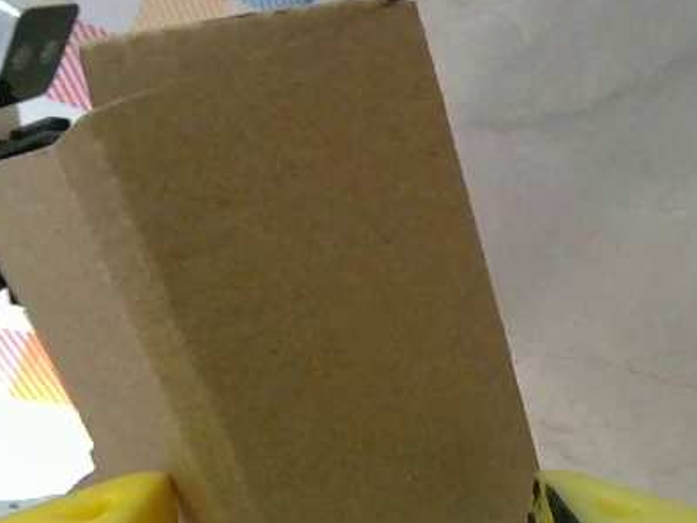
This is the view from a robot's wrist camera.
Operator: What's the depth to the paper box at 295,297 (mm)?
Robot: 80
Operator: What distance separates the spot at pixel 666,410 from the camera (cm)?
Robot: 31.8
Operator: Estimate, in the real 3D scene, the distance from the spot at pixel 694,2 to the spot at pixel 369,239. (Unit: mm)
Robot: 348
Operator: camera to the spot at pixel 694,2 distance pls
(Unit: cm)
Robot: 35.4
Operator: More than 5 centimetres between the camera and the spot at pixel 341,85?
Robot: Yes
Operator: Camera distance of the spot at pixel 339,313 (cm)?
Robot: 8.3
